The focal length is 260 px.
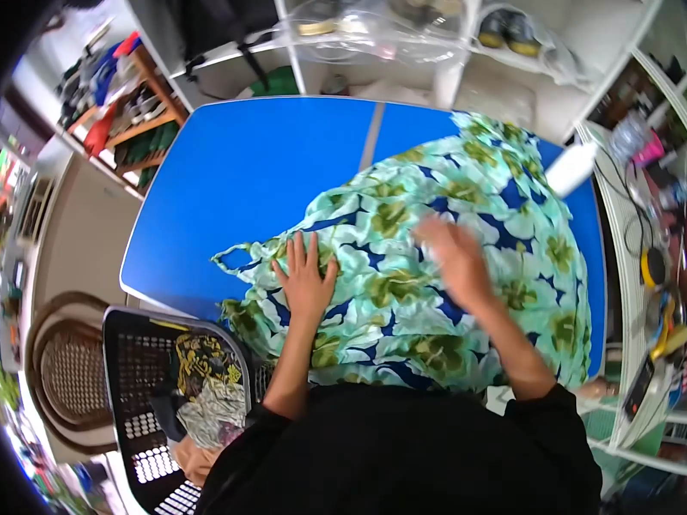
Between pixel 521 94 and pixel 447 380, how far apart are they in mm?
966

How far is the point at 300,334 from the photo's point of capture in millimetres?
376

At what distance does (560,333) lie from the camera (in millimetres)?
371

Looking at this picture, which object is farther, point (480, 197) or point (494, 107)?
point (494, 107)

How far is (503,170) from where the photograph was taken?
0.464 meters

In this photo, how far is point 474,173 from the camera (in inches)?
18.60

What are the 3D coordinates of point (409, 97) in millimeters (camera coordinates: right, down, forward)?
(227, -591, 816)

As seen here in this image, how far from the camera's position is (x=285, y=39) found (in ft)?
1.474

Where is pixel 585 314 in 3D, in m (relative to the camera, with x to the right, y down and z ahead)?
(0.486, 0.116, 0.353)

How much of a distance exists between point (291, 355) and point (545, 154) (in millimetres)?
707

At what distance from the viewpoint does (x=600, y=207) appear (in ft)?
1.348

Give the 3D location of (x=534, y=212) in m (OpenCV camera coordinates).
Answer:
(0.391, -0.098, 0.434)

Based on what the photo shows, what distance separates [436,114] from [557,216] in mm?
371

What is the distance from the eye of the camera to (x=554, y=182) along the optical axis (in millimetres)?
439

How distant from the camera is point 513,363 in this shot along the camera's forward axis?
0.292 m

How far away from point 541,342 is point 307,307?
0.430 meters

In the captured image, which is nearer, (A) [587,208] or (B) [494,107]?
(A) [587,208]

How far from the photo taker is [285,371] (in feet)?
1.163

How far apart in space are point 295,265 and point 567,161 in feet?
1.974

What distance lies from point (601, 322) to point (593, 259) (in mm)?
150
